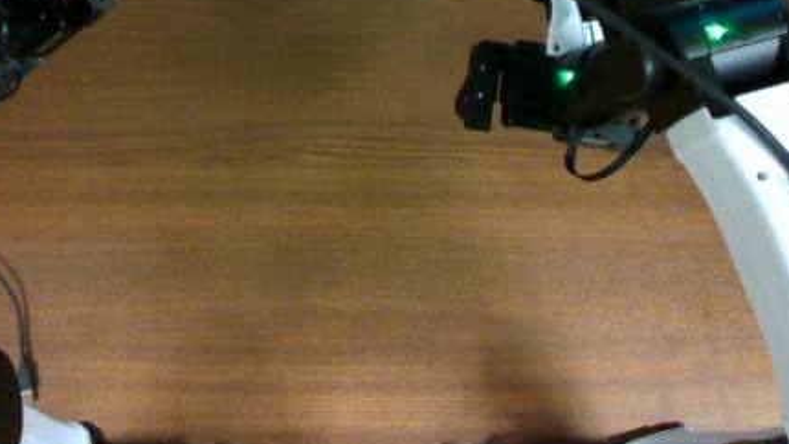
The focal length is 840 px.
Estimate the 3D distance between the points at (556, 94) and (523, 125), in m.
0.032
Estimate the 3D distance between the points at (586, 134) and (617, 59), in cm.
15.0
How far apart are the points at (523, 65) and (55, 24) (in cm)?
36.5
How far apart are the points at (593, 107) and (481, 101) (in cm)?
9.0
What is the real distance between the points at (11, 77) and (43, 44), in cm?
8.3
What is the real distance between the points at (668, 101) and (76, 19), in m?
0.455
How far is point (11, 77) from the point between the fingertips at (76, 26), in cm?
7.8
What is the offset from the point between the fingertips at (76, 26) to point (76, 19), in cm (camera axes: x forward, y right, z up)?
-9.2, 2.5, -0.5
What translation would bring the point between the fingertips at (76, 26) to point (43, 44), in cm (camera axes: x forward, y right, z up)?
-10.2, 0.1, -2.7
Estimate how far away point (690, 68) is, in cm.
43.3
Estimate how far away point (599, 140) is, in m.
0.621
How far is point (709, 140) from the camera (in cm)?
43.5
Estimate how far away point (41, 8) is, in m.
0.673
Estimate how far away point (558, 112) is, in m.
0.599
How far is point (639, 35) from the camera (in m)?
0.458
